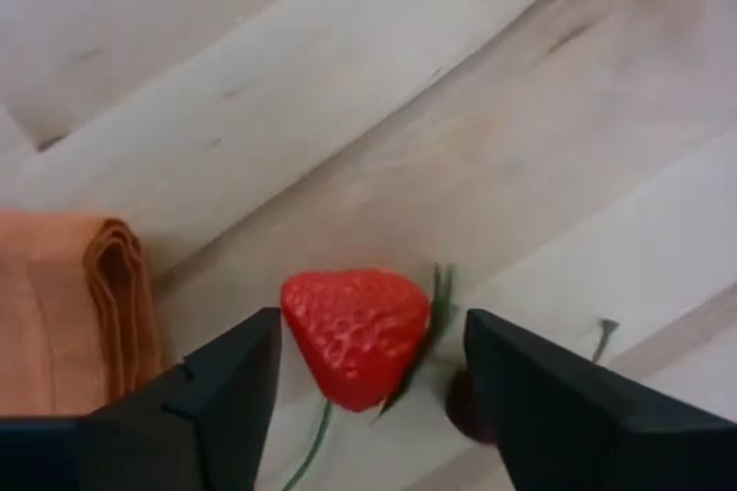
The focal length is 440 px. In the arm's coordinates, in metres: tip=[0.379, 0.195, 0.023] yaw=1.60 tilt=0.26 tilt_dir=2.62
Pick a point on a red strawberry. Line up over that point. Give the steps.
Red strawberry: at (355, 336)
Where the gripper would land: (375, 326)
Gap right in the picture ≈ -0.007 m
Gap up in the picture ≈ 0.001 m
Picture right, in the arm's axes = (cos(yaw), sin(yaw)) = (cos(1.60), sin(1.60)) = (-0.029, 1.000)
Picture up, in the arm's axes = (-sin(yaw), cos(yaw)) = (-1.000, -0.029)
Move = gap right × picture right + gap up × picture up = -0.007 × (-0.029, 1.000) + 0.001 × (-1.000, -0.029) = (-0.001, -0.007) m
Target = tip + move = (0.379, 0.195) + (-0.001, -0.007) = (0.378, 0.188) m
Length of the move = √((-0.001)² + (-0.007)²) = 0.007 m
Already lined up (within 0.02 m)? 0.007 < 0.02, so yes
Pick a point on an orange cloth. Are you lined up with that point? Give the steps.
Orange cloth: at (17, 317)
Where the gripper would land: (375, 326)
Gap right in the picture ≈ -0.080 m
Gap up in the picture ≈ 0.007 m
Picture right, in the arm's axes = (cos(yaw), sin(yaw)) = (cos(1.60), sin(1.60)) = (-0.029, 1.000)
Picture up, in the arm's axes = (-sin(yaw), cos(yaw)) = (-1.000, -0.029)
Move = gap right × picture right + gap up × picture up = -0.080 × (-0.029, 1.000) + 0.007 × (-1.000, -0.029) = (-0.005, -0.080) m
Target = tip + move = (0.379, 0.195) + (-0.005, -0.080) = (0.374, 0.115) m
Length of the move = √((-0.005)² + (-0.080)²) = 0.080 m
Lined up (within 0.02 m)? 0.080 ≥ 0.02, so no
